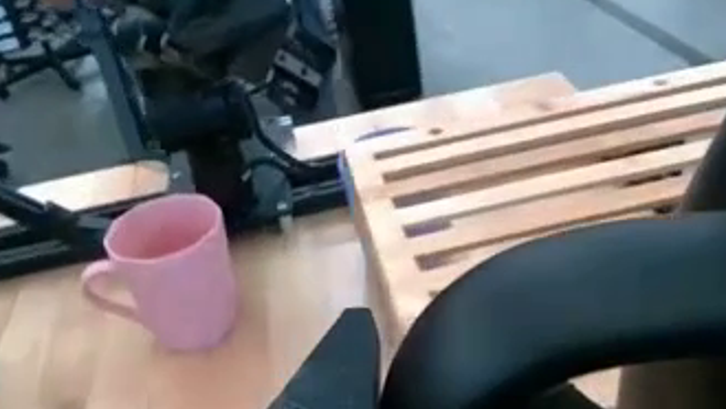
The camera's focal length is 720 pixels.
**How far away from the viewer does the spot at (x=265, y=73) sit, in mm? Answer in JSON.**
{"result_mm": 464}

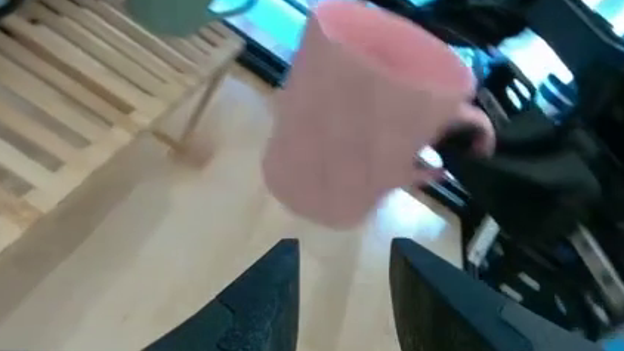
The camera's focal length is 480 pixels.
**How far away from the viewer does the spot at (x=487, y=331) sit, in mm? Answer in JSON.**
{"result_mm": 65}

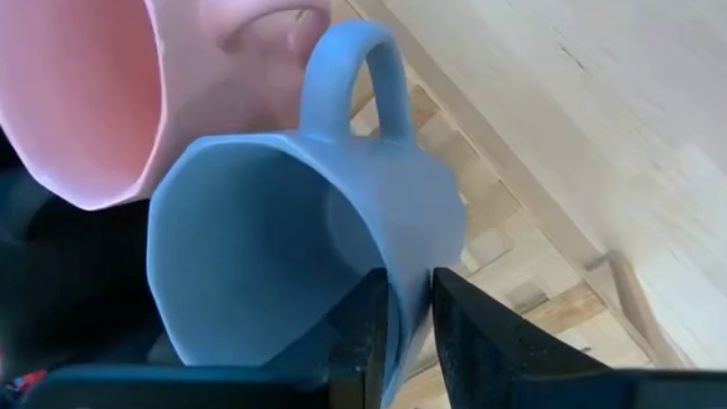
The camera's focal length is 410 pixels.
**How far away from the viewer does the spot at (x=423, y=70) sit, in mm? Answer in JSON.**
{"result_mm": 343}

